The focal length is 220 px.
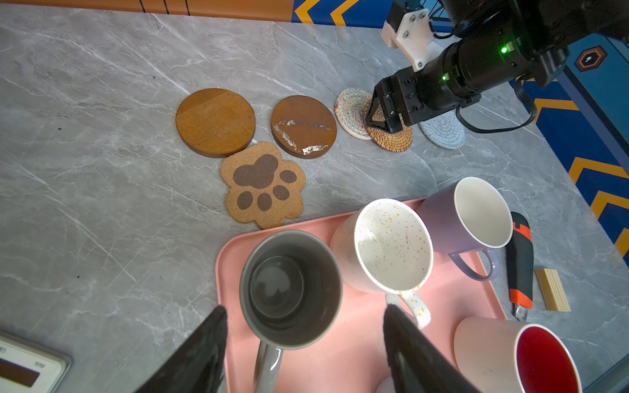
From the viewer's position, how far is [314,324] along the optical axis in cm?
18.8

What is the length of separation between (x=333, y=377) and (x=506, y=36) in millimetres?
358

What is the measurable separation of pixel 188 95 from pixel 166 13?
20.1 cm

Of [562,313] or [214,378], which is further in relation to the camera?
[562,313]

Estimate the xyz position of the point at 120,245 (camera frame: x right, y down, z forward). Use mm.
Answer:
(-212, 57, 252)

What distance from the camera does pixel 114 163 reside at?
279mm

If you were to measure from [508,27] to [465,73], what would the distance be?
0.043m

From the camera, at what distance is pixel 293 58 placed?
1.377 ft

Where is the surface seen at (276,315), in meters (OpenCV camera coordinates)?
(-0.035, 0.133, 0.254)

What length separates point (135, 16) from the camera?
368 millimetres

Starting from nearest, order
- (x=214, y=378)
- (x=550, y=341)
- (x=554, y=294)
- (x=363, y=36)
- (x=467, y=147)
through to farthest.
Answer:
(x=214, y=378) < (x=550, y=341) < (x=554, y=294) < (x=467, y=147) < (x=363, y=36)

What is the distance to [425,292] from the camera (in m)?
0.315

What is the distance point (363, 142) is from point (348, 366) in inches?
12.10

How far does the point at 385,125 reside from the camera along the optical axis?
0.315 m

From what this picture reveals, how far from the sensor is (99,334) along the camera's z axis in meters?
0.222

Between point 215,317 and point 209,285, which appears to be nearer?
point 215,317

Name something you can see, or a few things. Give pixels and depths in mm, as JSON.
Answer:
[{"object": "paw coaster", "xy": [264, 185], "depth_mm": 312}, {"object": "black-and-orange cutter", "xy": [518, 262], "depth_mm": 357}, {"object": "tall grey cup", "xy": [289, 289], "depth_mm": 270}, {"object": "pink tray", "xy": [357, 357], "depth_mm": 267}, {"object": "wooden block", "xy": [551, 289], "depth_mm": 354}]

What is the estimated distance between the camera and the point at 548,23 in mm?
159
